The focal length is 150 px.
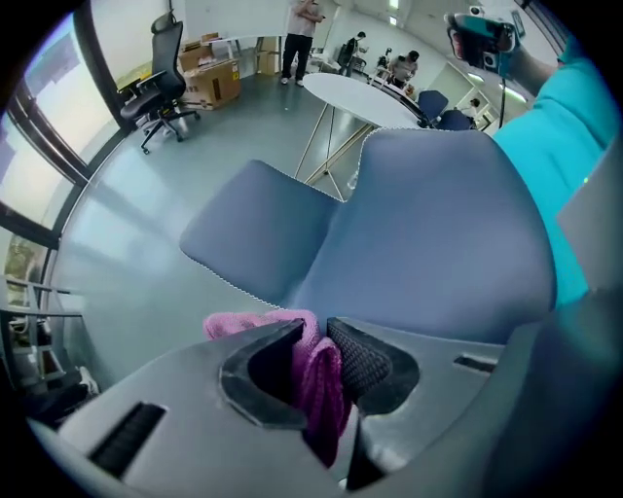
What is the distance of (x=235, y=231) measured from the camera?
13.85 inches

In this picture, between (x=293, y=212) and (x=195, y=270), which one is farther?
(x=195, y=270)

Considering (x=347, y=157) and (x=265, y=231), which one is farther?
(x=347, y=157)

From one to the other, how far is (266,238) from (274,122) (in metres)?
1.36

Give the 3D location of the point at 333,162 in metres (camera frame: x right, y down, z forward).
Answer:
(0.172, -0.670, 1.068)

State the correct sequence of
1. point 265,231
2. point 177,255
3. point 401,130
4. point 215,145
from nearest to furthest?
point 401,130, point 265,231, point 177,255, point 215,145

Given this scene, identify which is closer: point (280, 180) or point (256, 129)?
point (280, 180)

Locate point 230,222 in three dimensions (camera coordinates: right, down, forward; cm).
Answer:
(-21.4, -6.4, 35.1)

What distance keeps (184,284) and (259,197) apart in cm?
69.4

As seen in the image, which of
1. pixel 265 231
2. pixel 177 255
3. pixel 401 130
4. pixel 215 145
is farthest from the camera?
pixel 215 145

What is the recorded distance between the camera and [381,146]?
0.823 feet

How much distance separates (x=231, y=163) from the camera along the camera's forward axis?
868mm

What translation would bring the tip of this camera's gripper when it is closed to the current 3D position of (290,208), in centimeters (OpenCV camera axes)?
(-7.0, -16.4, 30.3)

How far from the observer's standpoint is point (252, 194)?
1.275 ft

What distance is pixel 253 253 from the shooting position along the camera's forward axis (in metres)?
0.35

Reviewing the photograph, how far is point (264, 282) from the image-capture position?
34.9 centimetres

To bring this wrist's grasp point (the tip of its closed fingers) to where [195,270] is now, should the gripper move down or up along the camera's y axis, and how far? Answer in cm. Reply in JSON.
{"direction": "down", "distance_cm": 8.1}

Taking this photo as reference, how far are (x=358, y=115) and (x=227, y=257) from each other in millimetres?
479

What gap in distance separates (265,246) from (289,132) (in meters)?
1.23

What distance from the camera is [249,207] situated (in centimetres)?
37.7

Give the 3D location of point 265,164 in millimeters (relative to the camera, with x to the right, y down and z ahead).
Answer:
(-151, -265, 426)

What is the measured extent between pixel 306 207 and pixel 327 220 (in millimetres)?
75

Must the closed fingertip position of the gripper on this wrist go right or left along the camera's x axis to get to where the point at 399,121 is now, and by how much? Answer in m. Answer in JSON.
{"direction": "right", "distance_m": 0.273}

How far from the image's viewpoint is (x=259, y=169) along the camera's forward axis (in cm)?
41.6

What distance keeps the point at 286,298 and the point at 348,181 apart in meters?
1.00

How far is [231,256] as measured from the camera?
0.34 metres

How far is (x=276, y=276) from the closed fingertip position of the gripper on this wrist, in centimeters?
27.1
